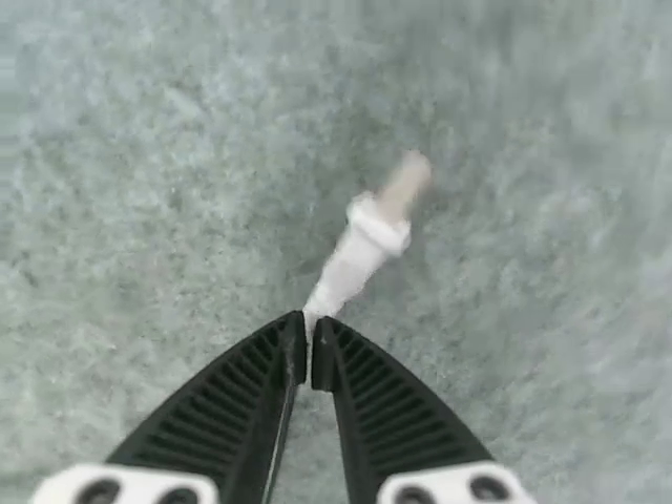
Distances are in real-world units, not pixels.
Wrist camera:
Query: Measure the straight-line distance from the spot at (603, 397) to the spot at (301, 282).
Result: The distance is about 9.5 cm.
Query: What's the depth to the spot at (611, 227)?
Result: About 13.2 cm.
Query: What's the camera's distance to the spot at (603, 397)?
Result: The depth is 14.0 cm.
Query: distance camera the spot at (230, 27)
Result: Roughly 12.6 cm from the viewpoint.
